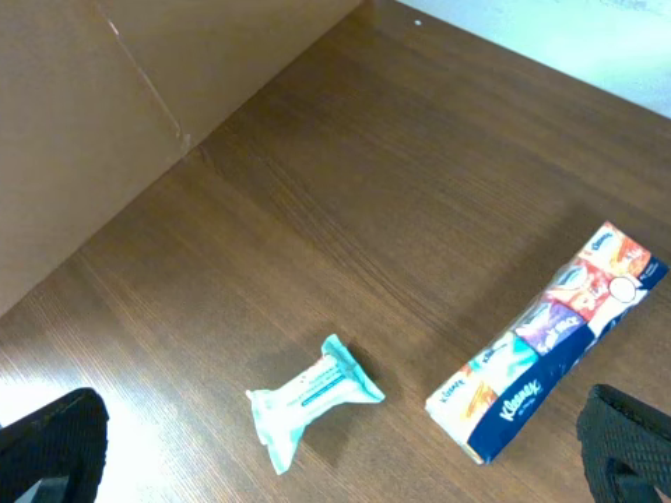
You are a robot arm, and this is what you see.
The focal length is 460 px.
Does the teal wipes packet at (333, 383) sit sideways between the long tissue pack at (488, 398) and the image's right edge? no
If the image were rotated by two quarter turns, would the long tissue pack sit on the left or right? left
